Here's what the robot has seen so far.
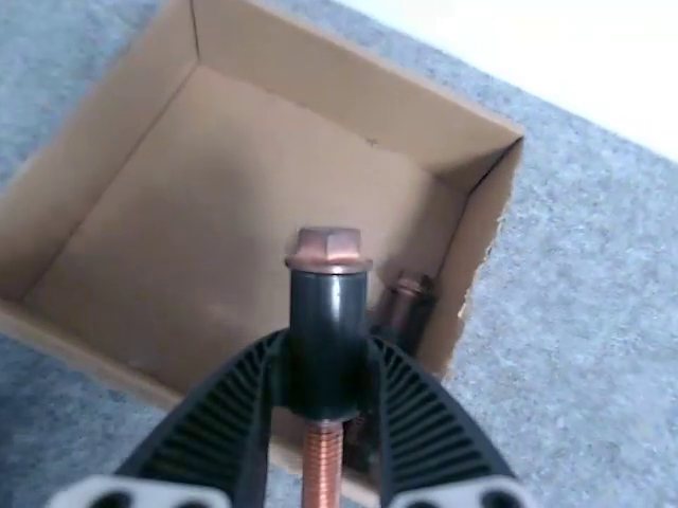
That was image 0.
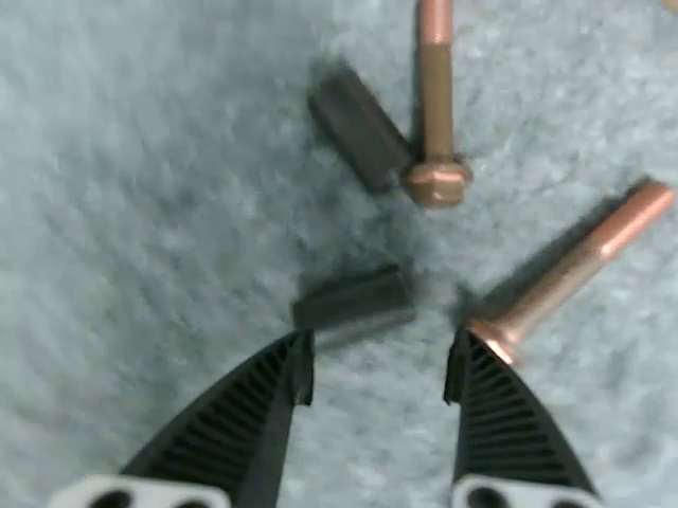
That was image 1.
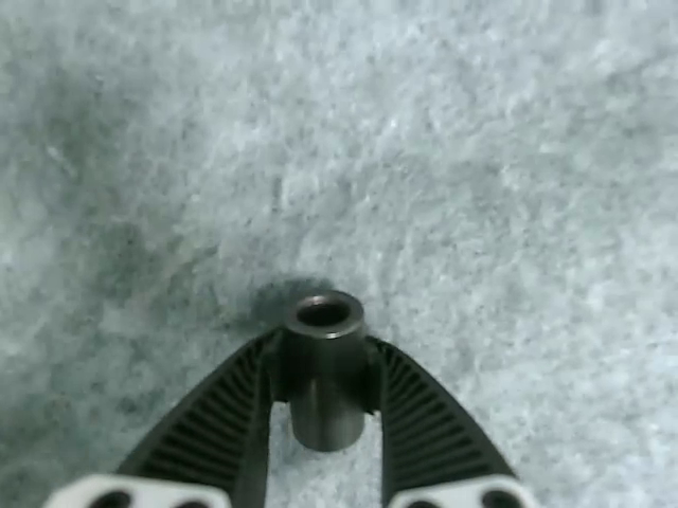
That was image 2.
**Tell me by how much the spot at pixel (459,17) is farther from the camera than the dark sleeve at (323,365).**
2.1 centimeters.

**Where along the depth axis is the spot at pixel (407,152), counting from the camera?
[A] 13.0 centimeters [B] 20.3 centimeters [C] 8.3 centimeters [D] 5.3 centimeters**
[A]

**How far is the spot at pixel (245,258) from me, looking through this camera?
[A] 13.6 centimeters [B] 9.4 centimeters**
[A]

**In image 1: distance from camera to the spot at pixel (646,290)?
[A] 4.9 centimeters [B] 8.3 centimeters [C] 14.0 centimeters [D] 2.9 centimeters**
[C]

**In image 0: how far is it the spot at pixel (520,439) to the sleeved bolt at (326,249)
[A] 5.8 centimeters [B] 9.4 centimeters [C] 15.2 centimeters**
[C]

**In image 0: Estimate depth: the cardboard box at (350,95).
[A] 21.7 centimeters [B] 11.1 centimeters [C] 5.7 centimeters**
[A]

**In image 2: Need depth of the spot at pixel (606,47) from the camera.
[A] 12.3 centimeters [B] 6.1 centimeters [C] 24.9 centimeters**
[A]

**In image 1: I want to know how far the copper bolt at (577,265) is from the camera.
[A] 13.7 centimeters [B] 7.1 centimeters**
[A]

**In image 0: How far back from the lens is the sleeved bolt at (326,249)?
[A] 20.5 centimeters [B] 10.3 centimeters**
[B]

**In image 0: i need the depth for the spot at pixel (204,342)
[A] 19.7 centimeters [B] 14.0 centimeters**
[A]

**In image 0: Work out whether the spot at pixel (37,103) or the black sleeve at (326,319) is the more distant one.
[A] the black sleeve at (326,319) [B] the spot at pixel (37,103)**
[B]

